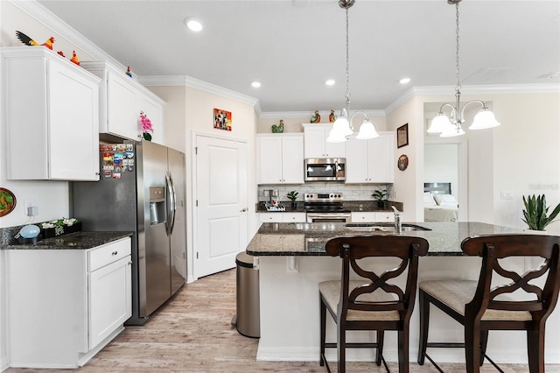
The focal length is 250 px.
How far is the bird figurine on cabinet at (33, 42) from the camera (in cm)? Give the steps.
Opposite edges: (16, 36), (54, 42)
Real size ≈ 28.2 cm
Size in pixels = sqrt((54 - 16)^2 + (42 - 36)^2) = 38 px
Depth = focal length * real size / size in pixels = 250 * 28.2 / 38 = 185.5 cm
